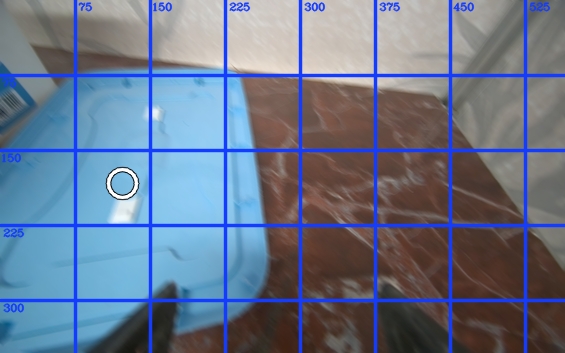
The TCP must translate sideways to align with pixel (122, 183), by 151 millimeters to the left.
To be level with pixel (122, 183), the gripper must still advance 117 millimeters.
